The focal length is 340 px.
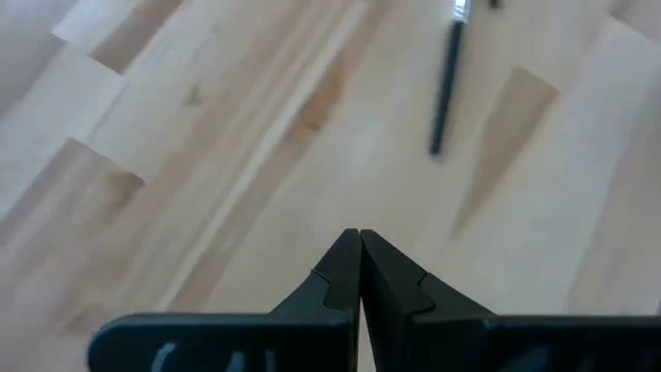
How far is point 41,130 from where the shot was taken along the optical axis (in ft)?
0.539

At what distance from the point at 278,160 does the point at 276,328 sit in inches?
5.79

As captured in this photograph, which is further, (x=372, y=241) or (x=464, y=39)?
(x=464, y=39)

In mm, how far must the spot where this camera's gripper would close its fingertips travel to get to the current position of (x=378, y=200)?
73

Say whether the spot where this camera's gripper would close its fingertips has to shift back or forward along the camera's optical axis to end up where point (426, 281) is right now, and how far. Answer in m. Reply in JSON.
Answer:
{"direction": "back", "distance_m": 0.038}

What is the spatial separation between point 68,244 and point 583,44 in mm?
315

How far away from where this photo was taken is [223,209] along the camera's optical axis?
0.169 m

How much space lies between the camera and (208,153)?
173mm

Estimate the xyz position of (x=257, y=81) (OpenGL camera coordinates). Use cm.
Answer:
(-4.1, 5.9, -18.2)

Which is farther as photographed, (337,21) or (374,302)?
(337,21)

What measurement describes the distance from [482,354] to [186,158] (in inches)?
6.51

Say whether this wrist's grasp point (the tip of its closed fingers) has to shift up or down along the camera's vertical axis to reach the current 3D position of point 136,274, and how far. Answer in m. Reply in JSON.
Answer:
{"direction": "down", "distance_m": 0.022}

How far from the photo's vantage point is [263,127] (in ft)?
0.586

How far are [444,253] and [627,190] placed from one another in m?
0.124

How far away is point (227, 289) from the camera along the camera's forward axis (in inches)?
6.44

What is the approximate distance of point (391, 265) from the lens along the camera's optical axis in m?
0.080

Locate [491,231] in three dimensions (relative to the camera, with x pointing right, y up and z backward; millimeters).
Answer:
(88, -24, -185)

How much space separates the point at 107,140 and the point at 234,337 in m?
0.173

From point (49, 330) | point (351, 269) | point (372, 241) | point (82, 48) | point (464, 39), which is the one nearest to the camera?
point (351, 269)

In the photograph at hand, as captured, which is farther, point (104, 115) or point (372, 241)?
point (104, 115)

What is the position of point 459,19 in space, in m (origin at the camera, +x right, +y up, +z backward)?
(0.077, 0.104, -0.204)

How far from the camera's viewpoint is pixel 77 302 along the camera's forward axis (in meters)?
0.154

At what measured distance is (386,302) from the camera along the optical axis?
0.073m

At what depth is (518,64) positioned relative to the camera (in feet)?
0.671

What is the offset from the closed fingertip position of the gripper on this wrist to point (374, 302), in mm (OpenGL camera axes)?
(0, -9, 27)

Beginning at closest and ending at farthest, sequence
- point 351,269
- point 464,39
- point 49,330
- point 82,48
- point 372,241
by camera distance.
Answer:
point 351,269 → point 372,241 → point 49,330 → point 82,48 → point 464,39

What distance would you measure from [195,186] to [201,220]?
0.018 metres
